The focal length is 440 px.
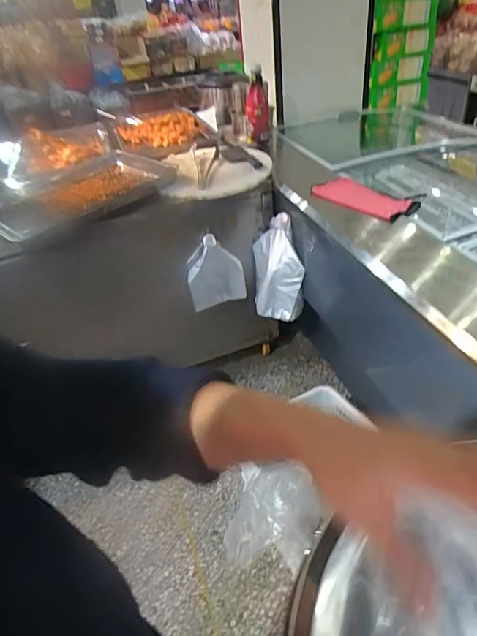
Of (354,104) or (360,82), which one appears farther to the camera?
(354,104)

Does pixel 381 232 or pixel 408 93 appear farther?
pixel 408 93

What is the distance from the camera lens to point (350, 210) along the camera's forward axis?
127.7cm

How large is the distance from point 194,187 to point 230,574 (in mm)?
1194

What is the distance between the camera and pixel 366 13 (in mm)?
1868

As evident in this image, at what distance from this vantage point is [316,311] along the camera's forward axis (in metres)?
1.576

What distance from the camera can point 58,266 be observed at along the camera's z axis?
56.21 inches

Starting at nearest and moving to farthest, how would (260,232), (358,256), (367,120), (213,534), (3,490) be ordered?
(3,490), (358,256), (213,534), (260,232), (367,120)

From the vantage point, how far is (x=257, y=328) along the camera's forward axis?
1.651 meters

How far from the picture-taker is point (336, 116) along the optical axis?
1.991m

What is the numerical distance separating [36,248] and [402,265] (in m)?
1.100

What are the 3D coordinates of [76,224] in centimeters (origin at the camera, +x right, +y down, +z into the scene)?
(-51.9, -29.9, 141.9)

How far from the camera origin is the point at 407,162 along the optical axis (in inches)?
79.98

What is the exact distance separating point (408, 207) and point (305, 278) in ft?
1.272

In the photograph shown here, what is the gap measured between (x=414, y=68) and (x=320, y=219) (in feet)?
4.657

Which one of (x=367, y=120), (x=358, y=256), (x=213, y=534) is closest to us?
(x=358, y=256)

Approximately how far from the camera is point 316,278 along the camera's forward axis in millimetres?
1476

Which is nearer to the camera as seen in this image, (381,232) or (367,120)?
(381,232)

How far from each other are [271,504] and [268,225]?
89.6 centimetres

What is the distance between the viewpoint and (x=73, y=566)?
277mm

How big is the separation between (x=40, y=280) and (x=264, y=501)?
0.954 metres

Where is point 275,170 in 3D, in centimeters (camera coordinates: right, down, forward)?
(14.0, -55.7, 167.2)

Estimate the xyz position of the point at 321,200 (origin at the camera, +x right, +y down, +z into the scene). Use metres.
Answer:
(0.253, -0.358, 1.351)
